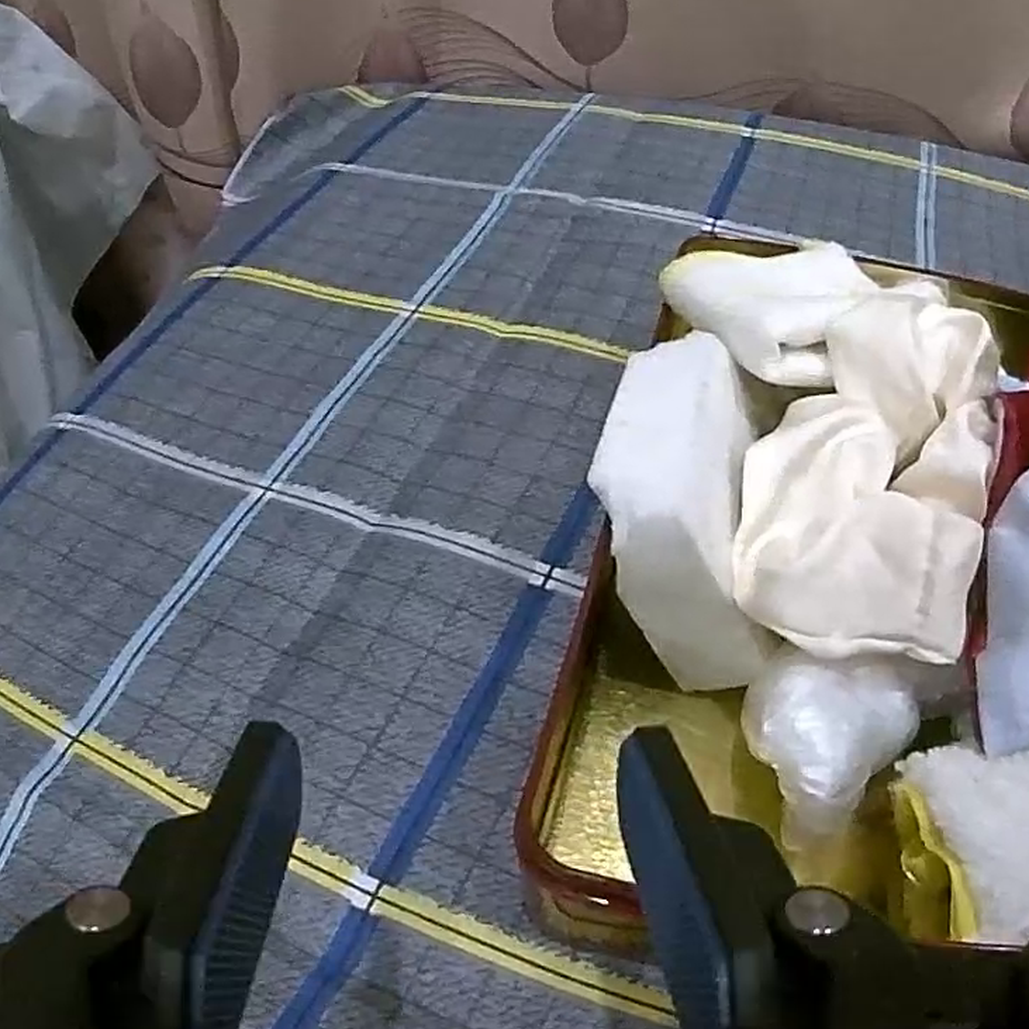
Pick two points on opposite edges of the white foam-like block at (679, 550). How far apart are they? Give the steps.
Physical span: about 9.1 cm
Opposite edges: (663, 343), (690, 688)
Apparent span = sqrt((690 - 663)^2 + (688 - 343)^2) = 346 px
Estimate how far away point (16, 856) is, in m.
0.208
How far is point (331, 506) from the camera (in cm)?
28.8
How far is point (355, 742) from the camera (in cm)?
22.8
